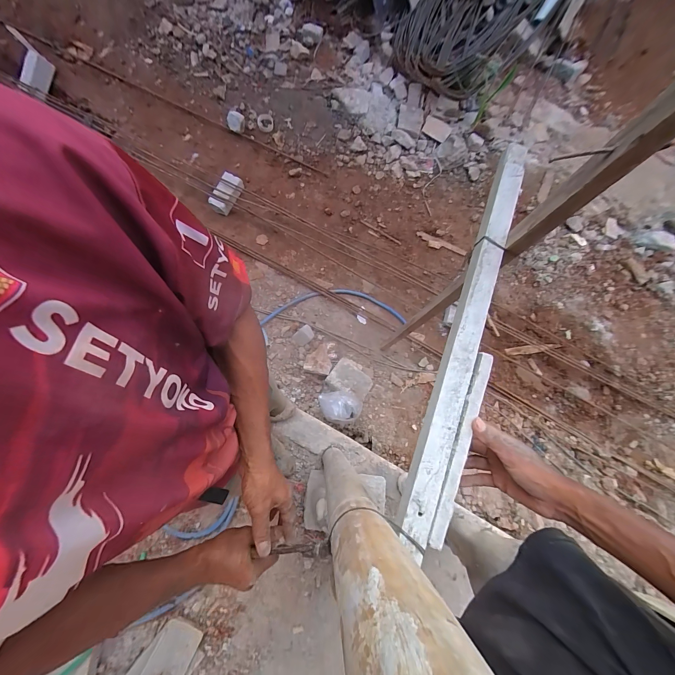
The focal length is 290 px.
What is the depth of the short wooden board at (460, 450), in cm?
40.1
